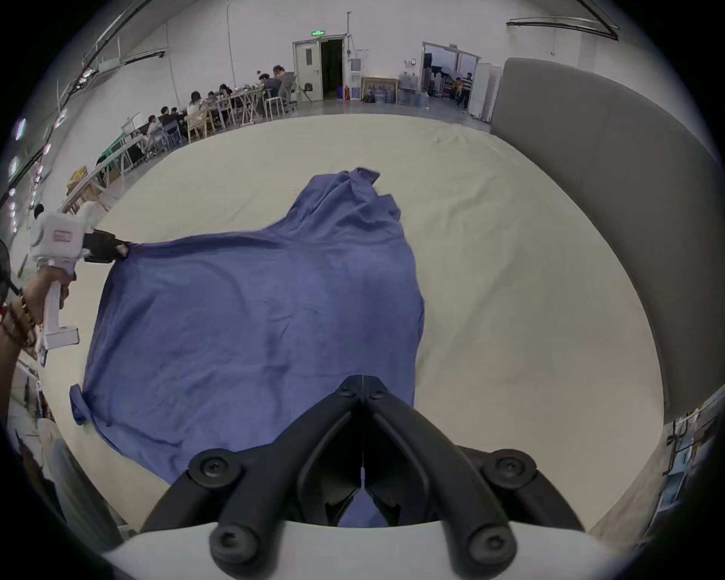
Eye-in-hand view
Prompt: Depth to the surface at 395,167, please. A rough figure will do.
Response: Looking through the camera, the surface at 395,167 is about 42 cm away.

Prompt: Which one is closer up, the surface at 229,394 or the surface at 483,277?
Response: Out of the surface at 229,394 and the surface at 483,277, closest to the camera is the surface at 229,394.

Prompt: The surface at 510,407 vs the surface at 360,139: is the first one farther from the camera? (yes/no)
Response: no

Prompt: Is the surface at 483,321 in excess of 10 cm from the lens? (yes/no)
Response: yes

